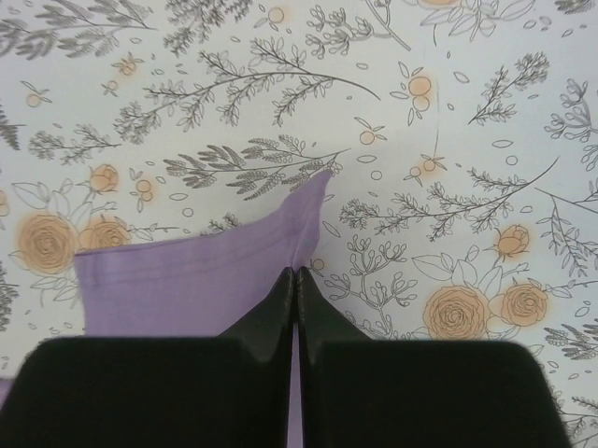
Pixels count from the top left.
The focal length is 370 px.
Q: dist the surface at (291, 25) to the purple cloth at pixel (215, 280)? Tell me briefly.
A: Roughly 16 centimeters.
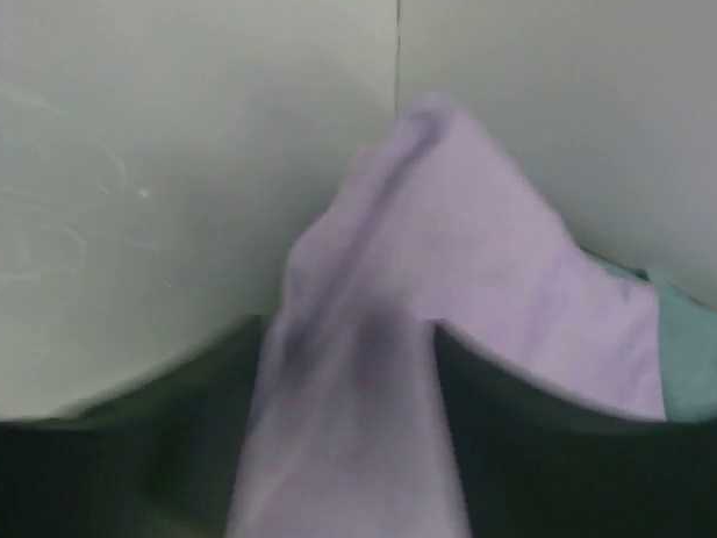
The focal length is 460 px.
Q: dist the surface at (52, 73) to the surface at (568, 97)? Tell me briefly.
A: Roughly 21 centimeters.
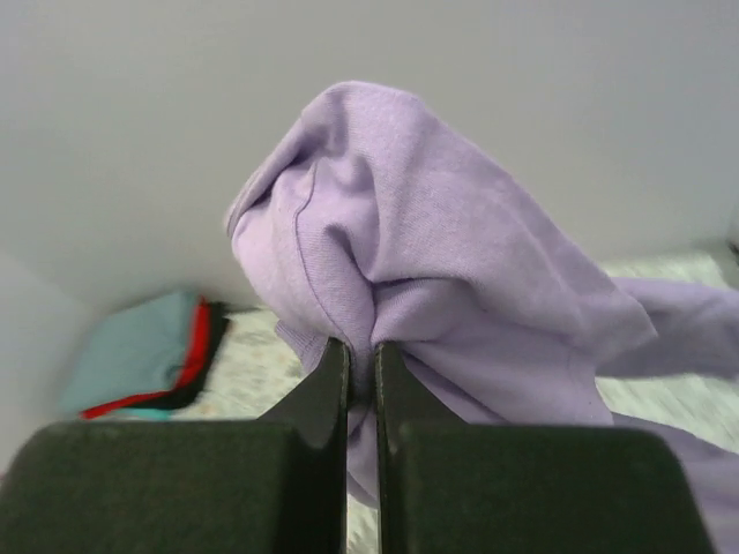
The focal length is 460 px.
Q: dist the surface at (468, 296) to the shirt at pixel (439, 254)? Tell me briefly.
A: Roughly 2 centimeters.
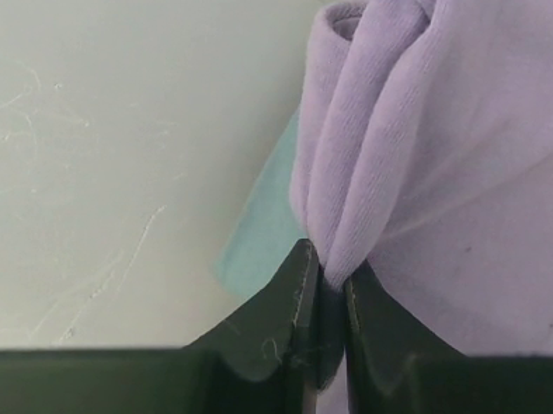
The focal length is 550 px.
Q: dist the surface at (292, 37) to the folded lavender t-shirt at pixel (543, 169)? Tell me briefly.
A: Roughly 36 centimeters.
